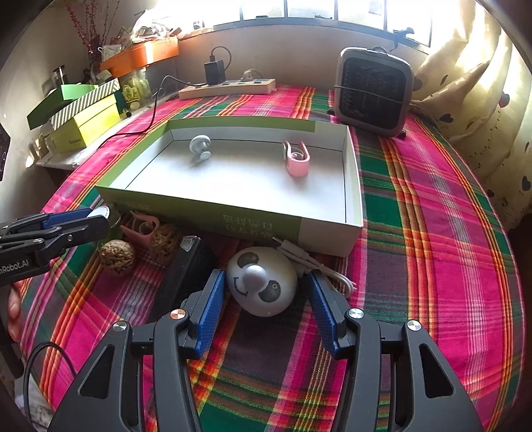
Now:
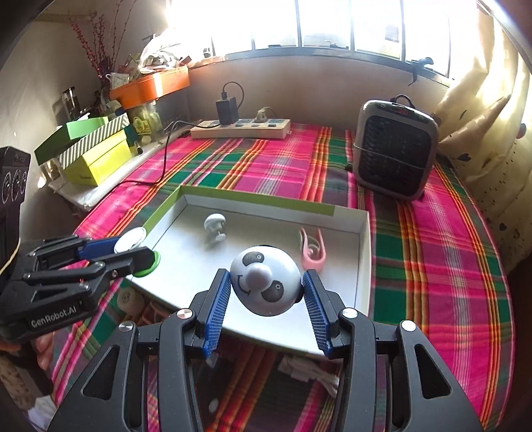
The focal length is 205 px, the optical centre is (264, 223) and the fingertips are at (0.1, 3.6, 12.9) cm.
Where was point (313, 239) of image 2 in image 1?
[297, 148]
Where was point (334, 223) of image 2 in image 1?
[317, 140]
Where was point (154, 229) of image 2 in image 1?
[140, 156]
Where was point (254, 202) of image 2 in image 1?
[240, 125]
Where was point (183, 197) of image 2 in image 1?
[169, 132]
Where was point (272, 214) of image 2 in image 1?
[256, 136]
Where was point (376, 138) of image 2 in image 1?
[354, 77]
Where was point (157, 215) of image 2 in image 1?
[144, 142]
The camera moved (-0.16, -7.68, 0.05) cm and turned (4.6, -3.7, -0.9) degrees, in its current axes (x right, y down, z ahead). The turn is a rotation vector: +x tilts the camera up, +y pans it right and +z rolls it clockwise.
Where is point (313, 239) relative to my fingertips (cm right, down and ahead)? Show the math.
In image 1: (297, 148)
Lens distortion: small
Without the rotation = (297, 148) rotated by (-4.6, 3.7, 0.9) degrees = (311, 166)
Disparity in y = 166 - 239 = -73 px
Pixels from centre = 166 - 223 = -57 px
Depth = (focal length × move down - pixels from centre × move ahead) / disparity = (205 × (-7.68) - (-57) × 0.05) / (-73) = (-1574.4 - (-2.85)) / (-73) = -1571.55 / (-73) = 21.5 cm
Right of the camera ≈ 5.3 cm
Down from the camera ≈ 1.7 cm
From the fingertips = (right, down, depth) - fingertips = (5.3, 1.7, 21.5) - (0.1, 3.6, 12.9) = (5.2, -1.9, 8.6) cm
Is that point where the fingertips would close? no
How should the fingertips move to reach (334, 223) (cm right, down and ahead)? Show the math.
In image 1: (317, 140)
Lens distortion: too large to triangulate
Depth by eye ≈ 22.1 cm
Right of the camera ≈ 7.9 cm
Down from the camera ≈ 0.0 cm
From the fingertips = (right, down, depth) - fingertips = (7.9, 0.0, 22.1) - (0.1, 3.6, 12.9) = (7.8, -3.6, 9.2) cm
Is that point where the fingertips would close? no
